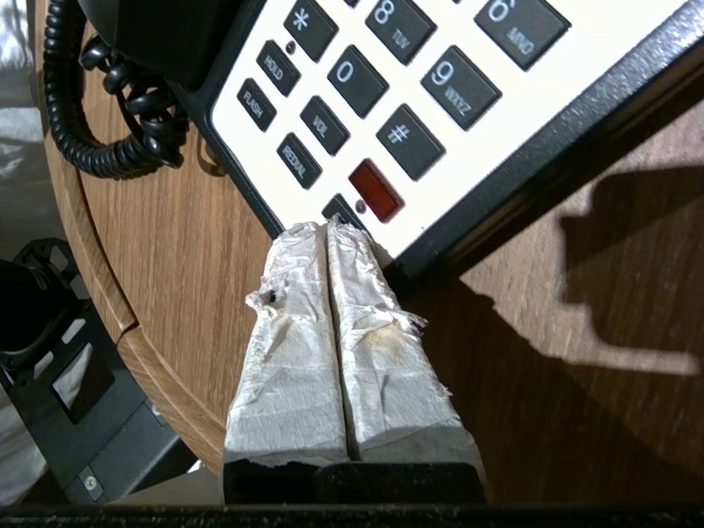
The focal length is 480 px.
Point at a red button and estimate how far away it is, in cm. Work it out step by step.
Pixel: (383, 200)
Endpoints: (356, 168), (393, 213)
Size in pixels = √((393 − 356)² + (213 − 168)²) = 58 px
True size ≈ 1.4 cm
Depth = focal length × true size / size in pixels = 480 × 1.4 / 58 = 11.6 cm
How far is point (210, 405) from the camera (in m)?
0.20
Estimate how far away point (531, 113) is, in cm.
8.7
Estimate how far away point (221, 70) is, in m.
0.14
